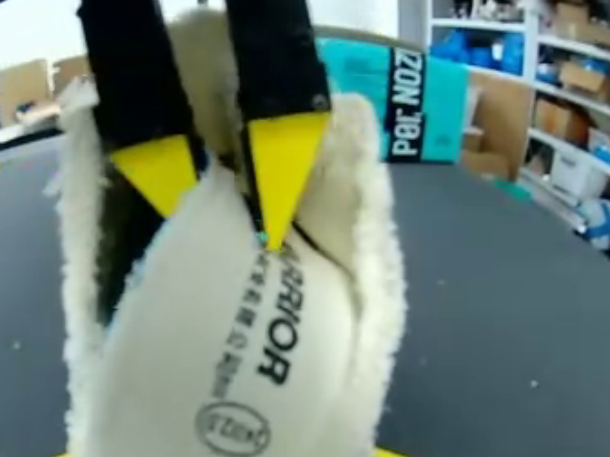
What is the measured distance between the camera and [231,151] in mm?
107

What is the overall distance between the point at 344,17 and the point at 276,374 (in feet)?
12.654

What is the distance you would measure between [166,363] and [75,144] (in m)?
0.061

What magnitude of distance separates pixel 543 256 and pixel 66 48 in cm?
329.1

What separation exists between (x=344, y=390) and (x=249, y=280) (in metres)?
0.035

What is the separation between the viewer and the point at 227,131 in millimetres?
104

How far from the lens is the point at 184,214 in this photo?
0.086m

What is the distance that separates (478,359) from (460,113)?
0.416 m

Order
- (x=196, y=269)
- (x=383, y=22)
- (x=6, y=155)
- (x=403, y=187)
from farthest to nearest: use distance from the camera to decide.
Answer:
1. (x=383, y=22)
2. (x=6, y=155)
3. (x=403, y=187)
4. (x=196, y=269)

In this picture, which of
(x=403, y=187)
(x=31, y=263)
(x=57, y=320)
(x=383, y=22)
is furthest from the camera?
(x=383, y=22)

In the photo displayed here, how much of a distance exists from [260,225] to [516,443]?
0.131m

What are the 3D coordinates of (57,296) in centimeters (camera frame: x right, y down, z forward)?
(-14.0, 3.4, 18.0)

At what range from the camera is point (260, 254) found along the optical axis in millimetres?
96

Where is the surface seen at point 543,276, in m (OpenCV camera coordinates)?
(0.184, 0.025, 0.248)

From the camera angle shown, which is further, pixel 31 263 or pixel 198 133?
pixel 31 263

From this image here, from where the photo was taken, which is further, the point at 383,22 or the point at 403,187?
the point at 383,22

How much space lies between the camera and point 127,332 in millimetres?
68

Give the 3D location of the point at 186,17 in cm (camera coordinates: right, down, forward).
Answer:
(-2.7, -5.7, 8.5)

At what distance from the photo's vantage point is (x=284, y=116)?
8.6cm

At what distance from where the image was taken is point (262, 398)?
7.5 centimetres

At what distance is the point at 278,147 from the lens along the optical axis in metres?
0.089

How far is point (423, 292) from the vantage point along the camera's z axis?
210mm

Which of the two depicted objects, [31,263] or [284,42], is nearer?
[284,42]
